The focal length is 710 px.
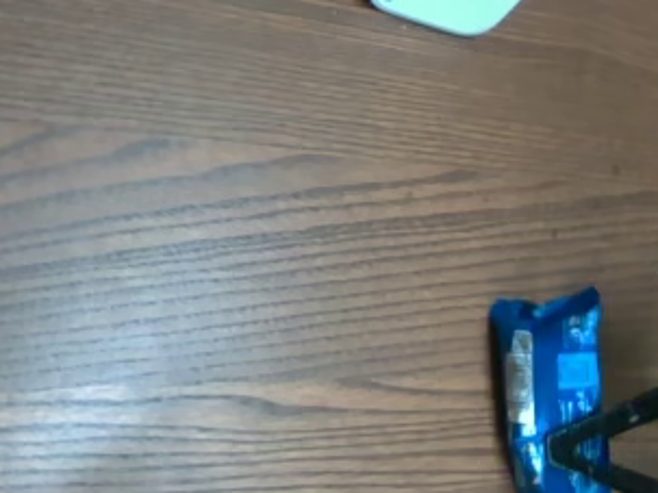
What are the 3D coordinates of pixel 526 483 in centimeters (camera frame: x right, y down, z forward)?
(10.2, 12.2, 36.9)

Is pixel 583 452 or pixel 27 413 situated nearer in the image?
pixel 27 413

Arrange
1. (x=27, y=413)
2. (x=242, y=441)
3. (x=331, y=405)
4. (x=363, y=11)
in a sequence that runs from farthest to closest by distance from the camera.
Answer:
(x=363, y=11), (x=331, y=405), (x=242, y=441), (x=27, y=413)

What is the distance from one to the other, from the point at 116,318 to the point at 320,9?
211mm

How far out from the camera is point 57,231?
12.12 inches

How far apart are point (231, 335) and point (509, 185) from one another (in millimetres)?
202

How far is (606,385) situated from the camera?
0.43m

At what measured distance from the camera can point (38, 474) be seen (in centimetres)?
28.2

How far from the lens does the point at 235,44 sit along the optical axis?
372 millimetres

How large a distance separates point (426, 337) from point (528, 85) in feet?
0.63

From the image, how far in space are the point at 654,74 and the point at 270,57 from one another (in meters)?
0.31

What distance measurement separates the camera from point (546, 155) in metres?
0.45

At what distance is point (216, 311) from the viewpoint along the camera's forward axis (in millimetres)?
331

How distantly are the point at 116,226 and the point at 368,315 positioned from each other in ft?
0.44

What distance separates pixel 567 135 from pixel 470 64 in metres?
0.08

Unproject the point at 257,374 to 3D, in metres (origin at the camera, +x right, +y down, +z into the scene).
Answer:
(-0.034, 0.060, 0.334)

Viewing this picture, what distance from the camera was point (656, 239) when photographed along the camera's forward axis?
0.48 metres

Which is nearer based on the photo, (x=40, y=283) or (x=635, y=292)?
(x=40, y=283)

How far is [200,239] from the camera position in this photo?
1.105 feet

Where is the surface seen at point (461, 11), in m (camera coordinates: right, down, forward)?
(0.078, -0.139, 0.419)

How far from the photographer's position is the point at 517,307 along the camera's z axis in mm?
393

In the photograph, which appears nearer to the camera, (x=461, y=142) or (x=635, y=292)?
(x=461, y=142)

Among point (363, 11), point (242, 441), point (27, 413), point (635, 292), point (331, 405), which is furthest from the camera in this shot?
point (635, 292)
